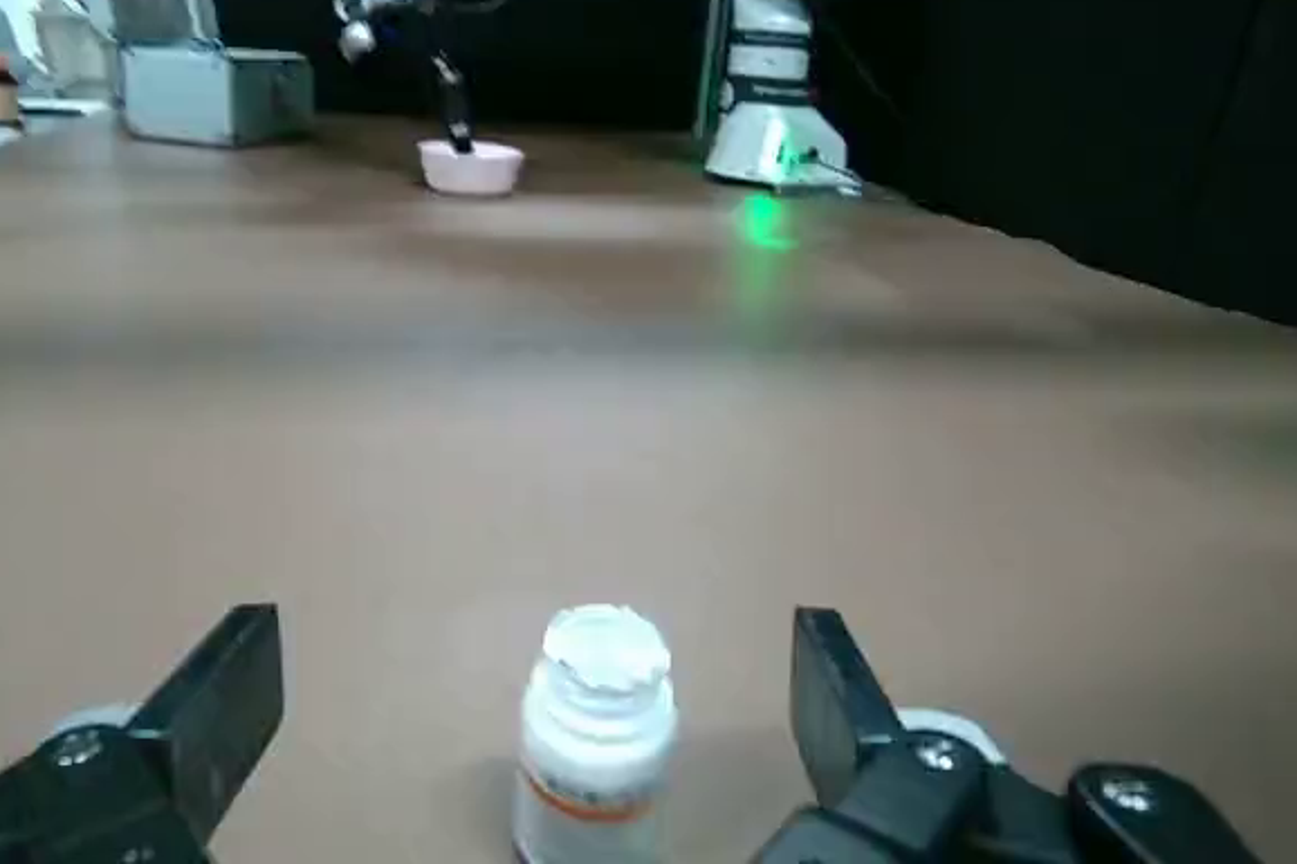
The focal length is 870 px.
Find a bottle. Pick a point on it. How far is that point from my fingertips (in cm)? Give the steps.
Where the fingertips would meet: pixel (541, 620), depth ≈ 15.6 cm
Bottle: pixel (593, 755), depth ≈ 18.1 cm
Forward = object depth - fingertip depth = 18.1 - 15.6 = 2.5 cm
Right of the fingertips ≈ 1.0 cm
Down from the fingertips ≈ 3.6 cm
Distance = √(forward² + right² + down²) = √(2.5² + 1.0² + 3.6²) = 4.5 cm
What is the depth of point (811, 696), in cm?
12.4
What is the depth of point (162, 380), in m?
0.437
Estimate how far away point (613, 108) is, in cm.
183.5
